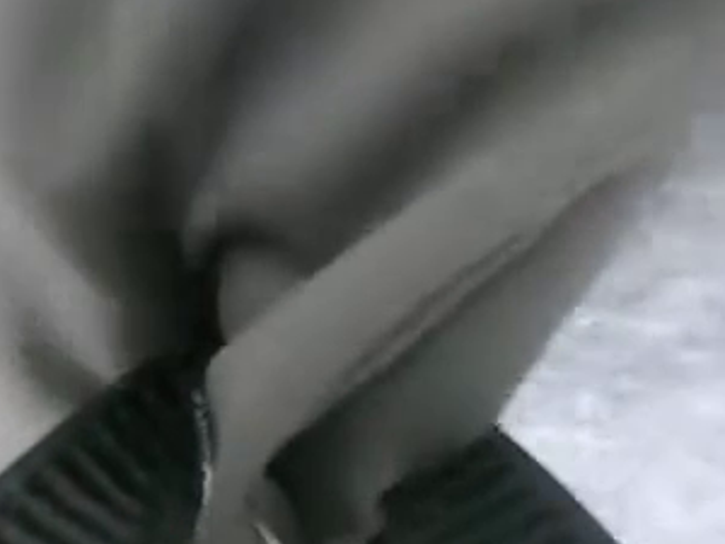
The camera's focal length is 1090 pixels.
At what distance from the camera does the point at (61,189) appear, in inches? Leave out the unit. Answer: 4.8
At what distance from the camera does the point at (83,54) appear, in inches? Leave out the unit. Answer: 4.6
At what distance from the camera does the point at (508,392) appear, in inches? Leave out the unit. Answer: 4.7
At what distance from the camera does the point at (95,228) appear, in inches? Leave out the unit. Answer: 4.9
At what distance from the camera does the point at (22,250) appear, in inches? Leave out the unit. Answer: 4.9
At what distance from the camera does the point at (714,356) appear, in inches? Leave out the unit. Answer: 4.7
